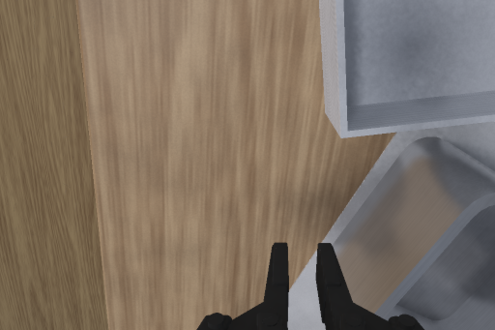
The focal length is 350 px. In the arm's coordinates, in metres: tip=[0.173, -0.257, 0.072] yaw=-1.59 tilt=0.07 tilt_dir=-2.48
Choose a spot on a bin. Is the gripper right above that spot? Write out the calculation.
Bin: at (488, 277)
Going straight down, the gripper lands at: (290, 187)
Offset right in the picture ≈ 0.131 m
Offset up in the picture ≈ -0.063 m
Picture right, in the arm's axes = (cos(yaw), sin(yaw)) = (cos(-1.59), sin(-1.59)) = (-0.019, -1.000)
Picture up, in the arm's axes = (-sin(yaw), cos(yaw)) = (1.000, -0.019)
Move = offset right * picture right + offset up * picture up = 0.131 * (-0.019, -1.000) + (-0.063) * (1.000, -0.019) = (-0.065, -0.130) m
Goal = tip + move = (0.173, -0.257) + (-0.065, -0.130) = (0.108, -0.387) m
Distance to move = sqrt((-0.065)^2 + (-0.130)^2) = 0.145 m
Lined up (within 0.02 m)? 0.145 >= 0.02, so no
